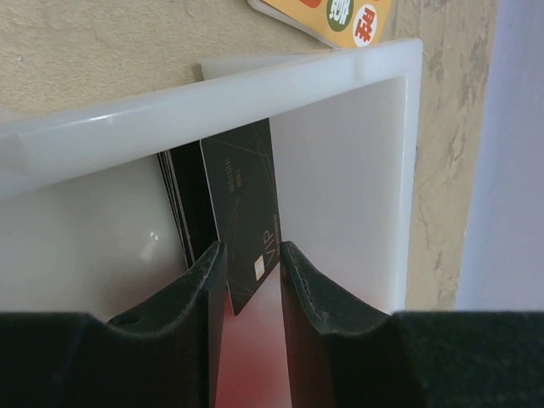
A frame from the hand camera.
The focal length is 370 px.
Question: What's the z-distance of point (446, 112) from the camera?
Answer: 33.2 centimeters

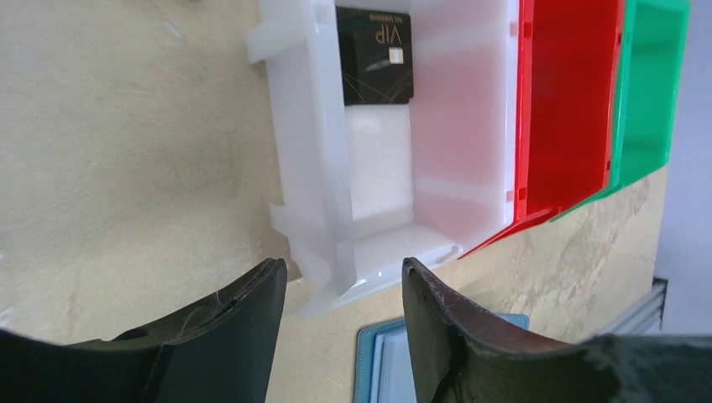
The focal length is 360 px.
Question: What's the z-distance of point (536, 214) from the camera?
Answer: 28.4 centimeters

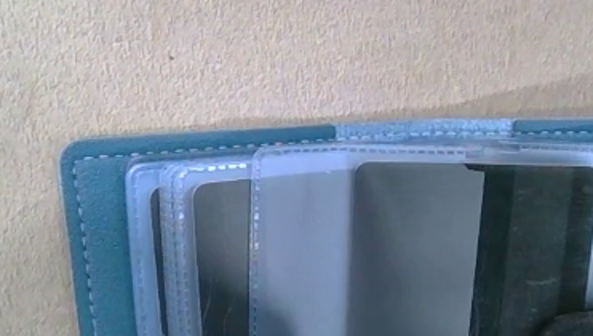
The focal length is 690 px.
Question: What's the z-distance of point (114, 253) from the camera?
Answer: 14.4 centimeters

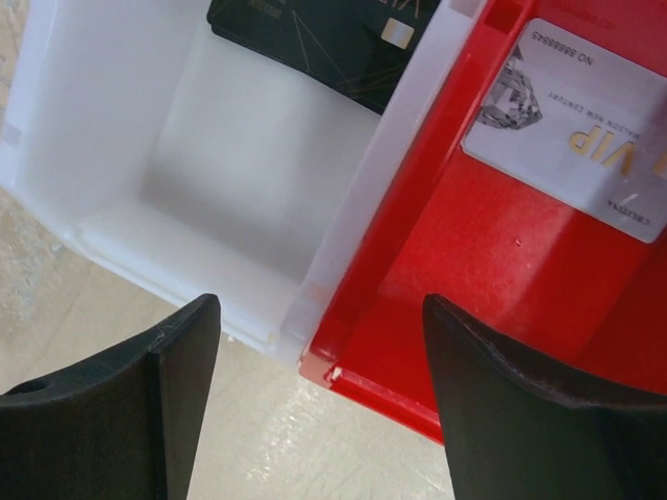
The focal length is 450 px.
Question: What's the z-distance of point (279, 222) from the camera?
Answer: 21.6 centimeters

